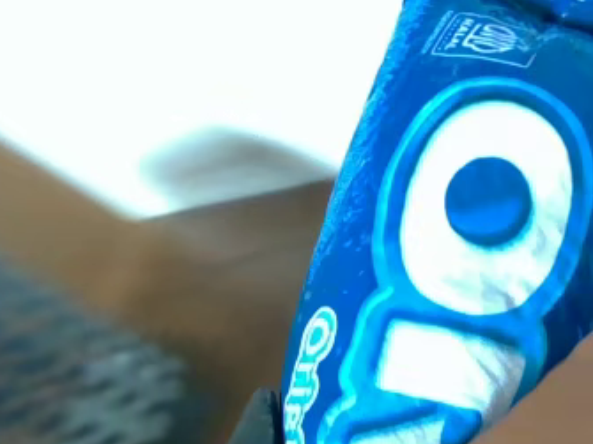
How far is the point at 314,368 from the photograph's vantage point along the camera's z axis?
0.224 ft

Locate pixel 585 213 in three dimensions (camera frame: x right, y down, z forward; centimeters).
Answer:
(3.1, -0.1, 6.1)

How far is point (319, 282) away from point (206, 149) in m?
0.48

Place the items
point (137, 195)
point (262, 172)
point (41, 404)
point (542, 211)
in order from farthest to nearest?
1. point (137, 195)
2. point (262, 172)
3. point (41, 404)
4. point (542, 211)

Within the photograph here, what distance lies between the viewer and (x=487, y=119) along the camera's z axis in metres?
0.07

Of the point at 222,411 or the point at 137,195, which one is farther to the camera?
the point at 137,195

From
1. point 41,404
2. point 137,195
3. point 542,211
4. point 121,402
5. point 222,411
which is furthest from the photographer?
point 137,195

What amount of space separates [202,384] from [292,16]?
302 mm

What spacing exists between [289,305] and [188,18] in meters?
0.22

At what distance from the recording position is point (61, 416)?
376mm

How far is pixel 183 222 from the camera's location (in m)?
0.73

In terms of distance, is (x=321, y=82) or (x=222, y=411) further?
(x=222, y=411)

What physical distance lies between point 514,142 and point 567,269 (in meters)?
0.02

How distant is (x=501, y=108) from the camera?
6.7 cm

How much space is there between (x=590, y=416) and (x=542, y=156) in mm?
222

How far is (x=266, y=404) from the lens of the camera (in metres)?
0.08

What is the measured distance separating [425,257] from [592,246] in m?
0.02

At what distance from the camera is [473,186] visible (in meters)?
0.07

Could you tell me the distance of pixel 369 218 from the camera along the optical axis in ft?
0.23

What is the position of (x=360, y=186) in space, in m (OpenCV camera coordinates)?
(0.008, -0.004, 0.072)

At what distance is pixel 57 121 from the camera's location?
1.998 feet

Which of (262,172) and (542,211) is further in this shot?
(262,172)

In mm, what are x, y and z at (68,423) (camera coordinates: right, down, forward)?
(-151, 134, 379)
